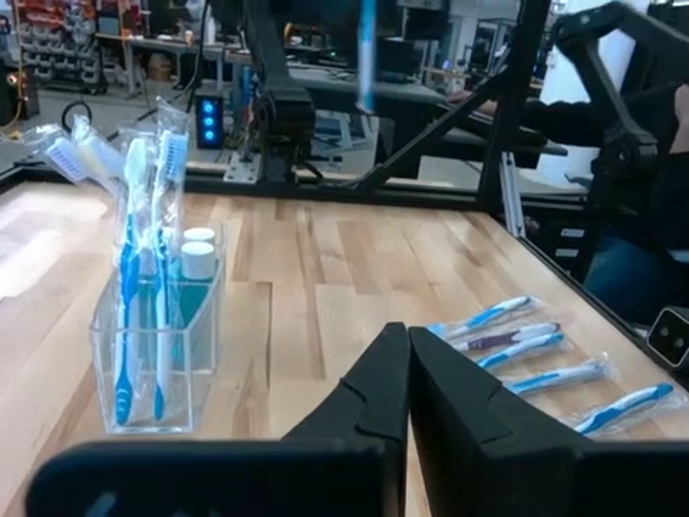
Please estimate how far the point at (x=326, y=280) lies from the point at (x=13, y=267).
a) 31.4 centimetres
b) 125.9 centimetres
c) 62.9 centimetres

a

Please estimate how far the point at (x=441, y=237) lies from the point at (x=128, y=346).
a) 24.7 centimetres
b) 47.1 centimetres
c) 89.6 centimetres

b

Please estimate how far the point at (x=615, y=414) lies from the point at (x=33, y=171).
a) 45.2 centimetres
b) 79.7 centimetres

b

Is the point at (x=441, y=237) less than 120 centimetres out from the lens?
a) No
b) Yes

b

